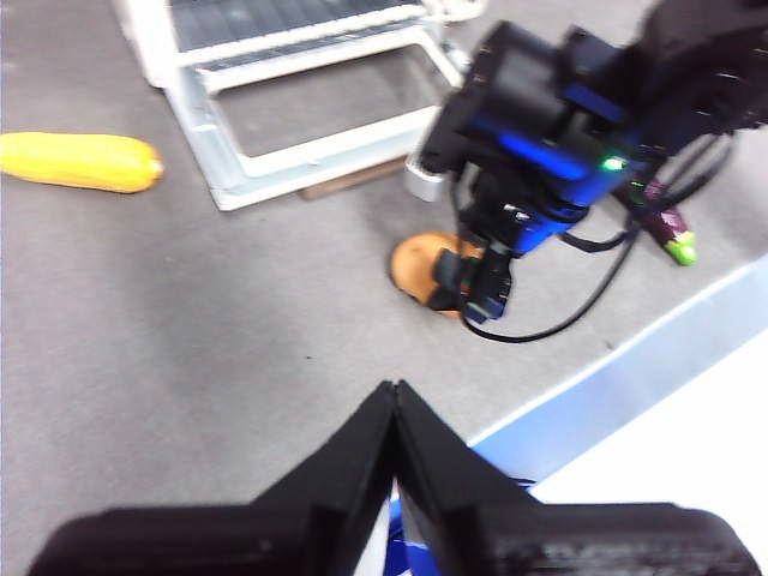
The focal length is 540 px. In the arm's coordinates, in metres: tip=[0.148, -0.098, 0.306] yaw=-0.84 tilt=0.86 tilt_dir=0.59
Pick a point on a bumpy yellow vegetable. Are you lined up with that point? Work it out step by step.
Bumpy yellow vegetable: at (84, 161)
Spot straight below the gripper: (329, 532)
Offset right in the picture ≈ -0.211 m
Offset up in the picture ≈ 0.267 m
Picture right, in the arm's axes = (cos(yaw), sin(yaw)) = (cos(-0.84), sin(-0.84)) = (0.667, -0.745)
Picture up, in the arm's axes = (-sin(yaw), cos(yaw)) = (0.745, 0.667)
Move = offset right × picture right + offset up × picture up = -0.211 × (0.667, -0.745) + 0.267 × (0.745, 0.667) = (0.058, 0.335) m
Target = tip + move = (0.148, -0.098) + (0.058, 0.335) = (0.206, 0.237) m
Distance to move = √(0.058² + 0.335²) = 0.340 m
Lined up (within 0.02 m)? 0.340 ≥ 0.02, so no
